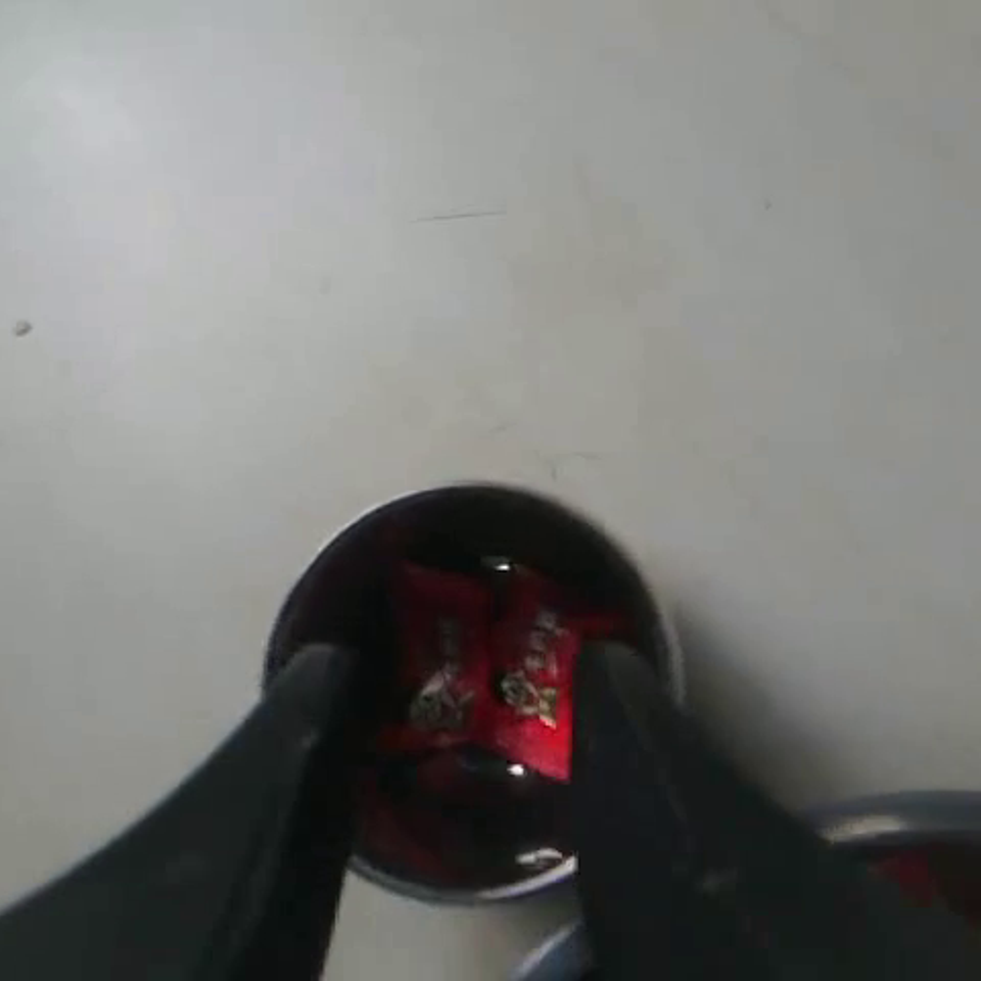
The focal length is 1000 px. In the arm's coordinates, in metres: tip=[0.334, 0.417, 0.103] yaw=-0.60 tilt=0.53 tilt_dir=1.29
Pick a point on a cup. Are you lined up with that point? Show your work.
Cup: at (626, 585)
Where the gripper would land: (534, 666)
Gap right in the image ≈ 0.018 m
Gap up in the image ≈ 0.016 m
Image right, in the arm's axes = (cos(yaw), sin(yaw)) = (cos(-0.60), sin(-0.60)) = (0.825, -0.565)
Image up, in the arm's axes = (-sin(yaw), cos(yaw)) = (0.565, 0.825)
Move = gap right × image right + gap up × image up = 0.018 × (0.825, -0.565) + 0.016 × (0.565, 0.825) = (0.024, 0.003) m
New position = tip + move = (0.334, 0.417) + (0.024, 0.003) = (0.358, 0.420) m
Distance to move = √(0.024² + 0.003²) = 0.024 m
Lined up (within 0.02 m)? 0.024 ≥ 0.02, so no
